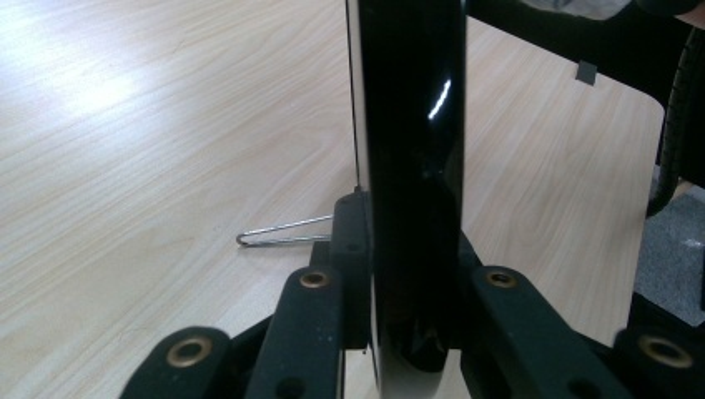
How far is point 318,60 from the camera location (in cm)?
34.6

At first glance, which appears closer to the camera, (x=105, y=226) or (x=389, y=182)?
(x=389, y=182)

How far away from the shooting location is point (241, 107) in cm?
28.9

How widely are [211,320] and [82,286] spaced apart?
0.070 m

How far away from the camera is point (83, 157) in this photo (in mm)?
237

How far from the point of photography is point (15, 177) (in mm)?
220

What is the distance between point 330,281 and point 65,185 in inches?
9.05

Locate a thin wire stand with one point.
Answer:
(278, 233)

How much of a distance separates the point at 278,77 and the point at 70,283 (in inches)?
8.62

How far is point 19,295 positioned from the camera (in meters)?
0.180

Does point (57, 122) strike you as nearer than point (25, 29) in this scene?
Yes

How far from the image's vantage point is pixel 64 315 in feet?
0.581

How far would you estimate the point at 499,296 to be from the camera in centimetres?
6.9

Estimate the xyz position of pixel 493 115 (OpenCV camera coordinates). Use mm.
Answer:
(129, -78, 331)

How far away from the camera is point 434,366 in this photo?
0.075 meters

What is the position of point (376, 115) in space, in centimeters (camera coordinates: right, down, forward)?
(0.4, -1.4, 5.8)

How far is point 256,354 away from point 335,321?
0.019 meters
